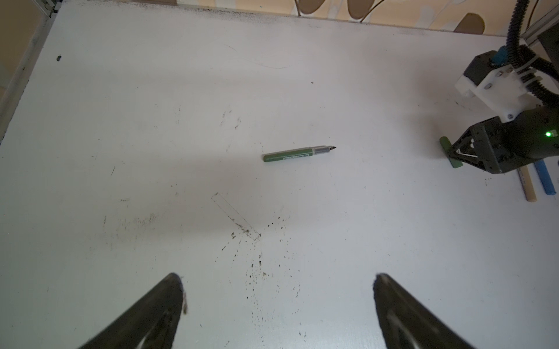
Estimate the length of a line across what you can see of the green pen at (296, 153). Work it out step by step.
Actual size ≈ 12.3 cm
Endpoints: (263, 158), (335, 148)
Size in the image = √((335 - 263)² + (158 - 148)²) = 73 px
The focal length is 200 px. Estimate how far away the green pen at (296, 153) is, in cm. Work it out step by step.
Distance from the camera = focal length · actual size / size in the image = 200 · 12.3 / 73 = 33.7 cm
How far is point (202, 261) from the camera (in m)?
0.249
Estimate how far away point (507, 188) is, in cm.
35.5
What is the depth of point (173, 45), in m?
0.366
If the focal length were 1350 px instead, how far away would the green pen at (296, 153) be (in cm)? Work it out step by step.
Distance from the camera = focal length · actual size / size in the image = 1350 · 12.3 / 73 = 227.5 cm
